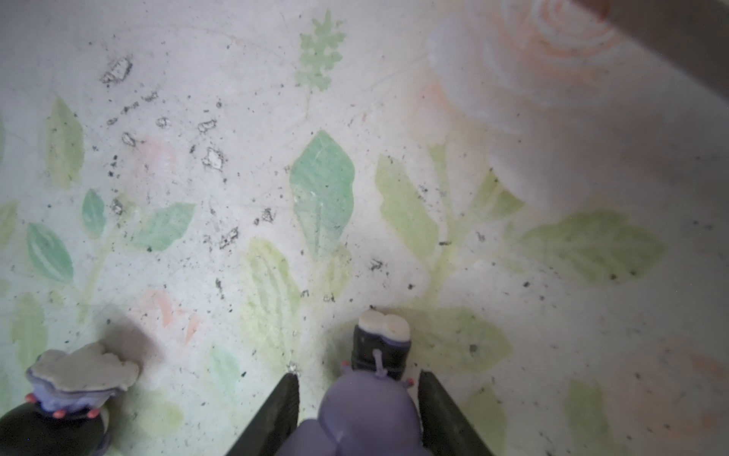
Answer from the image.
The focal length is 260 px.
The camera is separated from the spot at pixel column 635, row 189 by 10.3 centimetres.
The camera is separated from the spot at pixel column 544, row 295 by 10.6 centimetres.
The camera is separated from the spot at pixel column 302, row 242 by 11.8 centimetres.
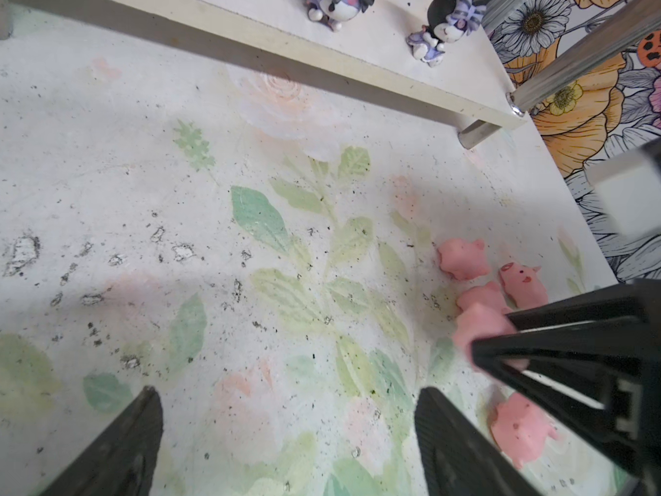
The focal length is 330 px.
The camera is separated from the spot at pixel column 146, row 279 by 16.1 centimetres.
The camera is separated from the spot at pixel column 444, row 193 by 36.8 centimetres.
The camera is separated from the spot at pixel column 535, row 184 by 53.7 centimetres.
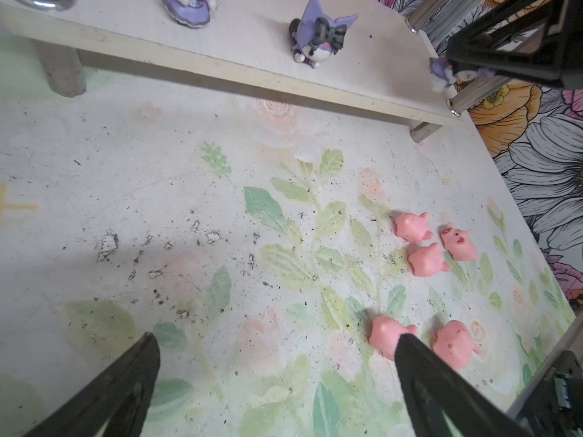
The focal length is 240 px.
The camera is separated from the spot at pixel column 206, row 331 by 17.2 centimetres.
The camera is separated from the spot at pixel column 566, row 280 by 58.5 centimetres.
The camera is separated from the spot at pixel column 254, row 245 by 21.1 centimetres.
